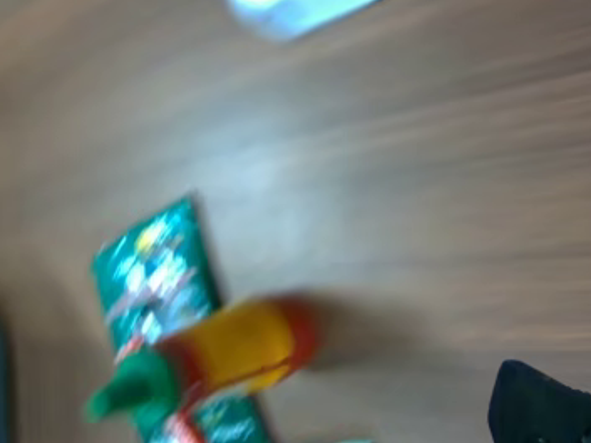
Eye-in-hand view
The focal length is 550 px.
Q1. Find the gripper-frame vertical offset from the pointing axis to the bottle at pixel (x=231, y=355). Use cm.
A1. Down: 15.1 cm.

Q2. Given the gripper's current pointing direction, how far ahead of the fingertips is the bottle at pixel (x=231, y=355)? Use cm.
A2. 17.7 cm.

